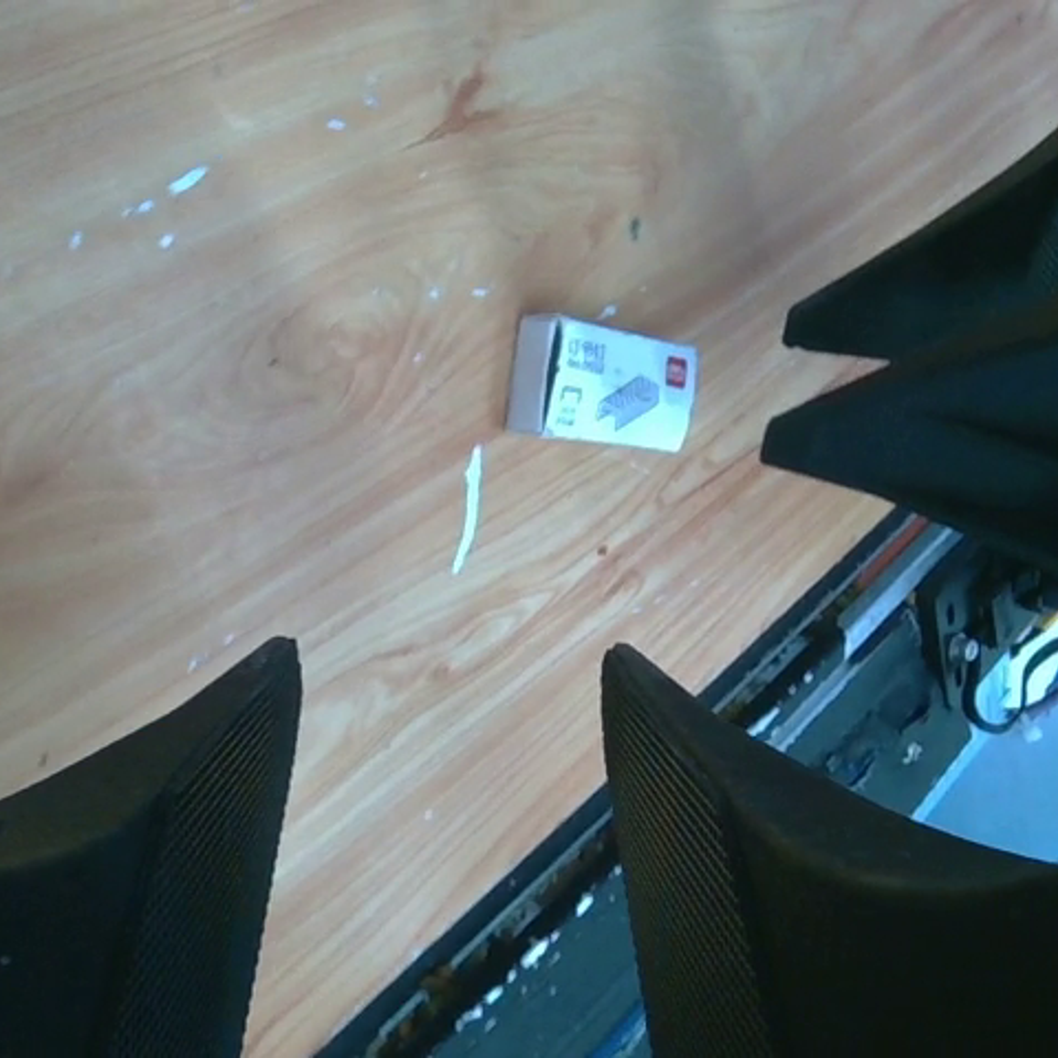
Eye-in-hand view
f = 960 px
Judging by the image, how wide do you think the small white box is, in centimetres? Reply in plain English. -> I'd put it at 2.9 cm.
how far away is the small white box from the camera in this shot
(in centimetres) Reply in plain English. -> 25.3 cm or so.
